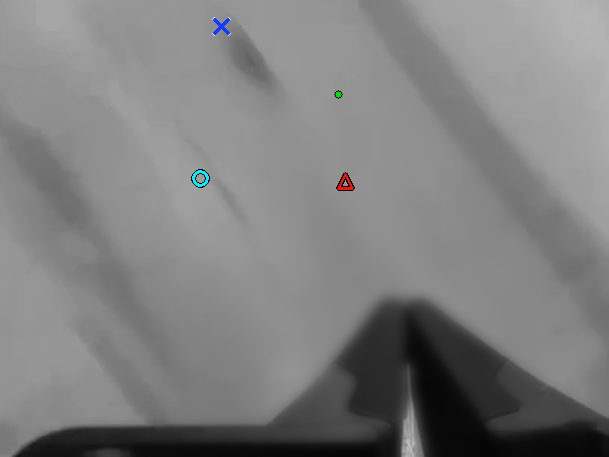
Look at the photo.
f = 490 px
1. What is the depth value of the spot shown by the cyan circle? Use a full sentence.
The distance between the lens and the spot shown by the cyan circle is 0.146 meters.
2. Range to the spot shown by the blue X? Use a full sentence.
The range from the camera to the spot shown by the blue X is 0.147 meters.
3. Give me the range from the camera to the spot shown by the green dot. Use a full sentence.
As far as I can tell, the spot shown by the green dot is 0.142 meters from the camera.
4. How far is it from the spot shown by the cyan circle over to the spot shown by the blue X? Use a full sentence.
The Euclidean distance from the spot shown by the cyan circle to the spot shown by the blue X measures 0.045 meters.
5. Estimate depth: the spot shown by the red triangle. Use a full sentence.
Measured from the camera, the spot shown by the red triangle is 0.142 meters away.
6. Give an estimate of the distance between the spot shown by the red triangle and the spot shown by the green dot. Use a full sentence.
The distance separating the spot shown by the red triangle and the spot shown by the green dot is roughly 0.025 meters.
